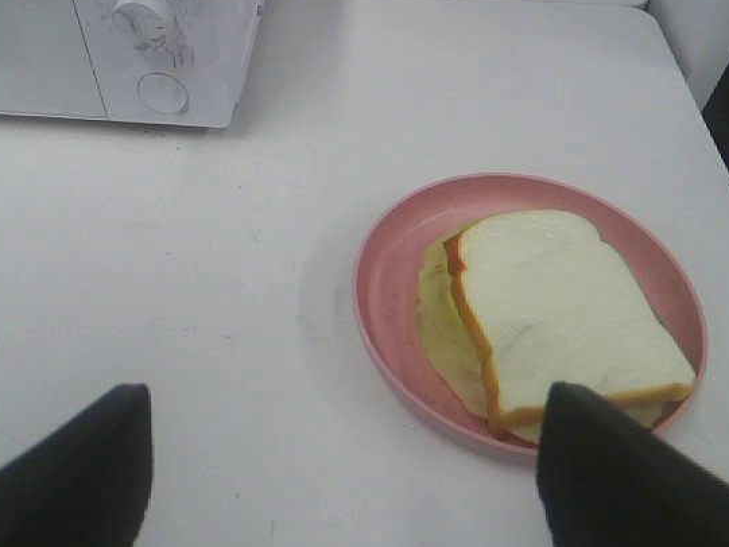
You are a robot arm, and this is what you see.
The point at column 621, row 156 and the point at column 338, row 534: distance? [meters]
0.371m
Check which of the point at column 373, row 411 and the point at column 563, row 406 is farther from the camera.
the point at column 373, row 411
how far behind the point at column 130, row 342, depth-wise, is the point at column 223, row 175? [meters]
0.093m
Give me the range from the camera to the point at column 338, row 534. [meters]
0.348m
